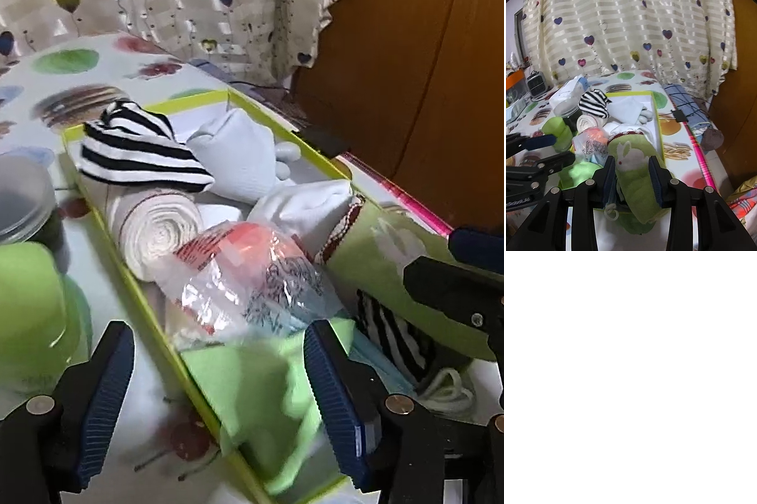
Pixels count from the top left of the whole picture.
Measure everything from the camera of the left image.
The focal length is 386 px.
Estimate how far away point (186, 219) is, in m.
0.184
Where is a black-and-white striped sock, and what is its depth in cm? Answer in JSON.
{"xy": [137, 149], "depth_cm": 17.6}
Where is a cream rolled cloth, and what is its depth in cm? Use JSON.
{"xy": [155, 225], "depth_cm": 18.0}
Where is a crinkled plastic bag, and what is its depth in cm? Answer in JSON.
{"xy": [249, 281], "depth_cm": 15.6}
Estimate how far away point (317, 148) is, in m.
0.328
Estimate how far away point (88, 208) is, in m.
0.259
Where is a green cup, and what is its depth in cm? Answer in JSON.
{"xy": [12, 306], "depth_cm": 13.3}
